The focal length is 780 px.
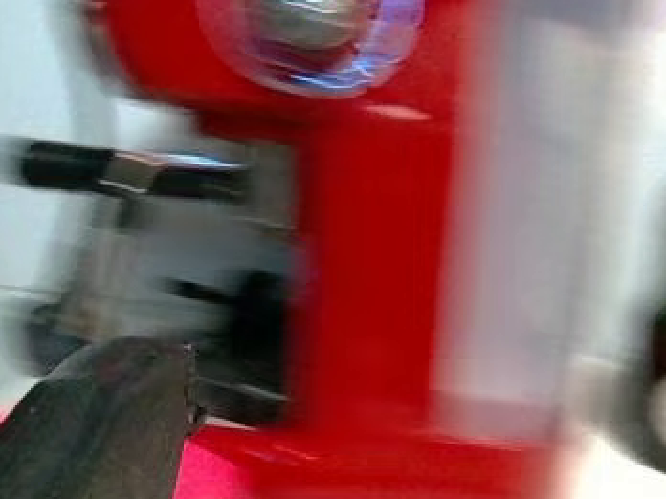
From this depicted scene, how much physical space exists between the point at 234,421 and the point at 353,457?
2.39 inches

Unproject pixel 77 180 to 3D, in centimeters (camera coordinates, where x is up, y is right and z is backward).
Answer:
(3.7, -14.0, -44.0)

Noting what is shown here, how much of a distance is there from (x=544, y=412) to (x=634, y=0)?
181 mm

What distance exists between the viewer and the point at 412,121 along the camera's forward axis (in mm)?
320

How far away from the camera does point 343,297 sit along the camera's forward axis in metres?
0.335

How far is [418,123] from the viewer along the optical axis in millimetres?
320

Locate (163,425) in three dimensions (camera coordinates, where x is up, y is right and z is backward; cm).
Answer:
(-2.0, -1.9, -8.6)

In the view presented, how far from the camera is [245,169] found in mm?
399

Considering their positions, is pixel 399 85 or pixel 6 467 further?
pixel 399 85

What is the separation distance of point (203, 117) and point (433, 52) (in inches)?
4.32

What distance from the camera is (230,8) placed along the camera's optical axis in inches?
12.63

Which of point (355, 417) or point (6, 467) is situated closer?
point (6, 467)

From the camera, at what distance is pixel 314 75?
321 mm

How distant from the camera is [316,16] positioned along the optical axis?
31.3 centimetres

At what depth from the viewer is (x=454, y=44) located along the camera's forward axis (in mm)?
314

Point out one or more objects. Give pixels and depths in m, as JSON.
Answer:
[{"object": "machine", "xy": [339, 203], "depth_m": 0.331}]

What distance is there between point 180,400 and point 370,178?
0.240m

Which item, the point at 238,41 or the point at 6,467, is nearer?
the point at 6,467
